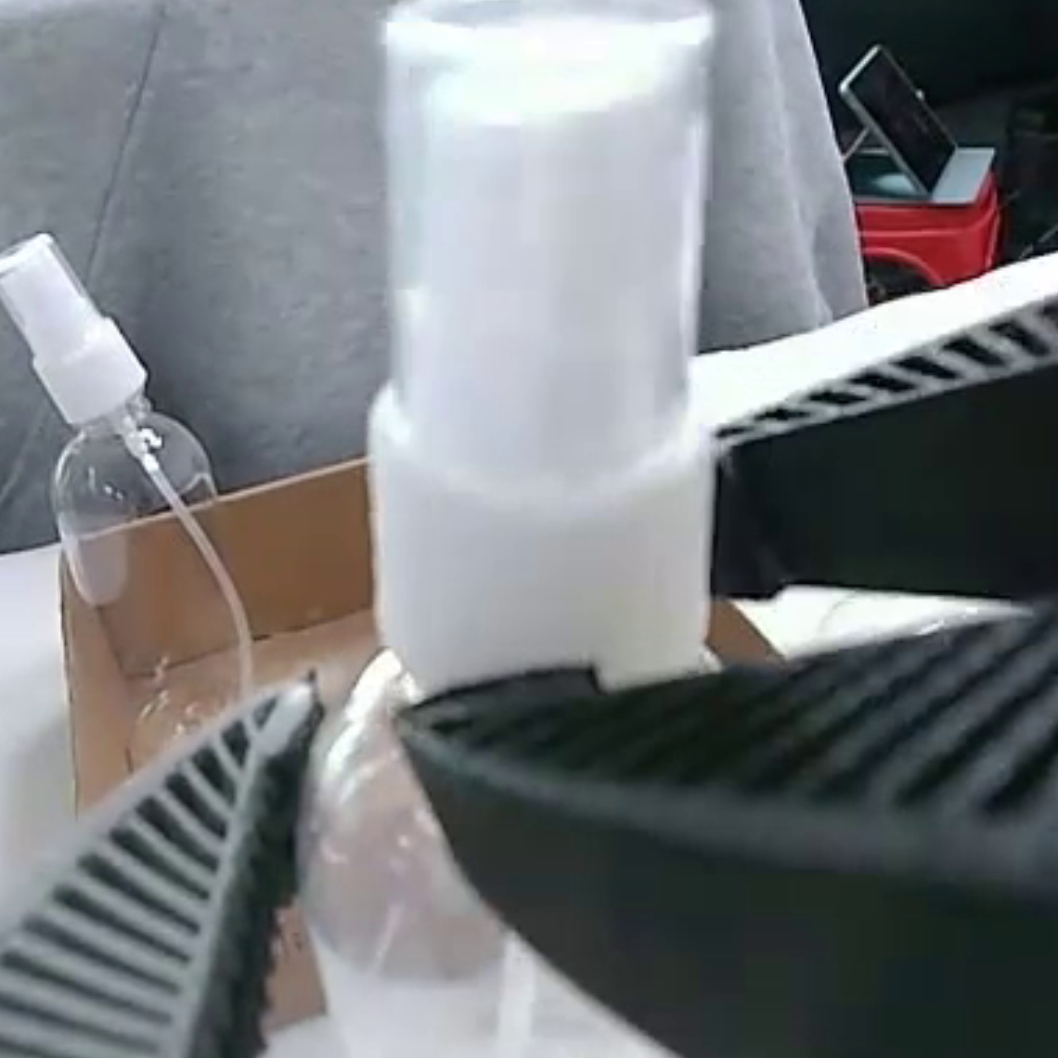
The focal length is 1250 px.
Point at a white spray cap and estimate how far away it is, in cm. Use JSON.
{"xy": [87, 368], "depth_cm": 31.6}
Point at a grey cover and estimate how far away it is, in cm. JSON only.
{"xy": [174, 118], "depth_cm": 49.5}
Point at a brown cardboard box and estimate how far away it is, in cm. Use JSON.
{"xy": [148, 655], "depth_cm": 36.4}
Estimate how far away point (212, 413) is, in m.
0.542
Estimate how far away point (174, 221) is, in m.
0.508
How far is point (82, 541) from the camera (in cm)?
34.0
